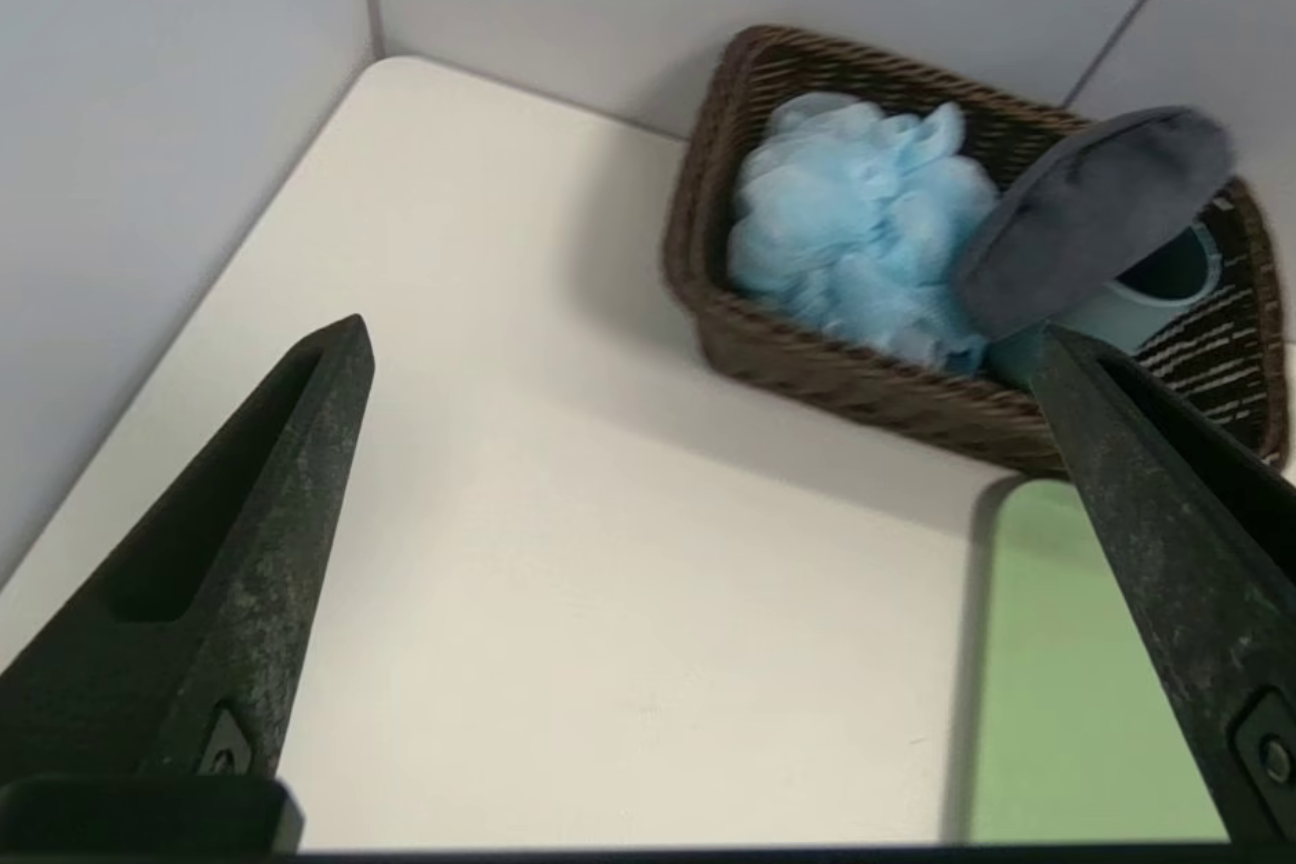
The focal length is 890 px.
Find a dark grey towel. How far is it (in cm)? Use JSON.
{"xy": [1120, 185], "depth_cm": 36.3}
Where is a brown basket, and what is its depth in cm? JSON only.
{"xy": [1212, 355], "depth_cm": 44.5}
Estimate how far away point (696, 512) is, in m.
0.44
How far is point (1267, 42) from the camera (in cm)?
41.6
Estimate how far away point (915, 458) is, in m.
0.48
